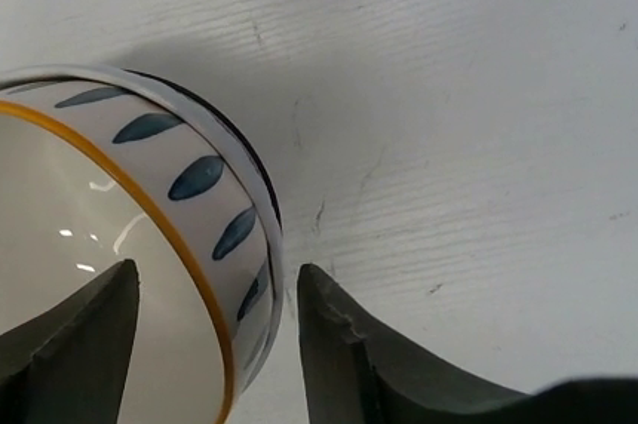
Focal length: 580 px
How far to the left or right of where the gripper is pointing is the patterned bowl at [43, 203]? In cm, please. left 6.3 cm
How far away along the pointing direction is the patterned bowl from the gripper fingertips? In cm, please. 4.8 cm
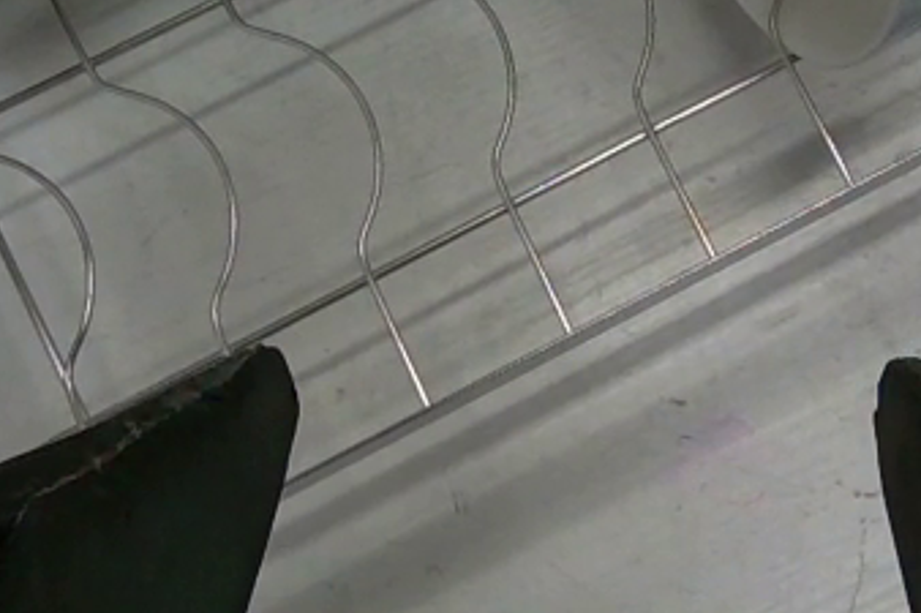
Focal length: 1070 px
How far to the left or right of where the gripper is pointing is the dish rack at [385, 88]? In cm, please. left 6.3 cm
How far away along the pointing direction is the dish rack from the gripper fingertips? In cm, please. 15.5 cm
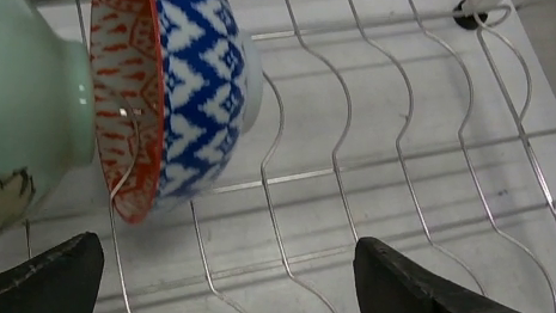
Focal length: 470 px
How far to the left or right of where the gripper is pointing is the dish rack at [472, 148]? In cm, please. right 15.8 cm
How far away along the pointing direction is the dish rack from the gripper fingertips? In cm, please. 14.0 cm
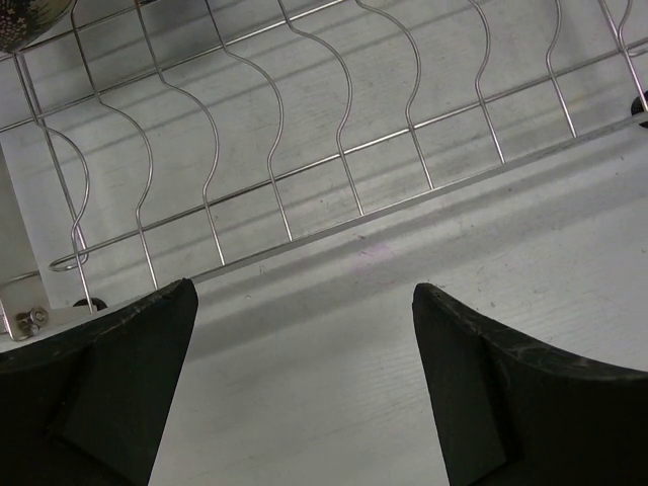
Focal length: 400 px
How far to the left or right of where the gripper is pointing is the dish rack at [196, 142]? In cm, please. left 7.5 cm
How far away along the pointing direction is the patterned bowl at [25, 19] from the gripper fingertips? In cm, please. 12.5 cm
